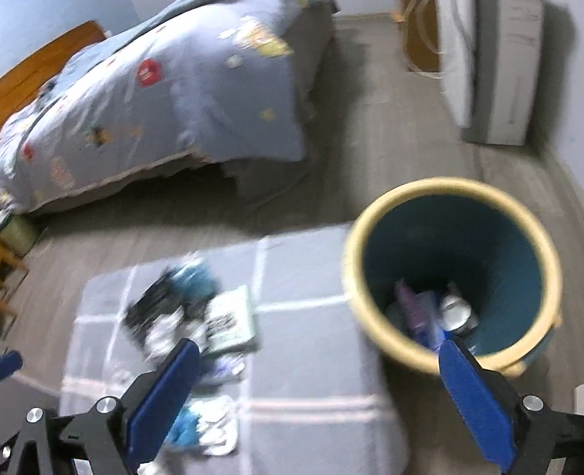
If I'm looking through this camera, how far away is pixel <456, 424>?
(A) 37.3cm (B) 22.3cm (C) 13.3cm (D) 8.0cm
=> A
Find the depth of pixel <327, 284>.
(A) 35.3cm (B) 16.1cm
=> A
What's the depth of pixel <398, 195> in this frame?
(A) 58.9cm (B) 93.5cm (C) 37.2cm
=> C
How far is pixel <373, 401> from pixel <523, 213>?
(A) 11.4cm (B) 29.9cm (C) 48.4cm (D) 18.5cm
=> B
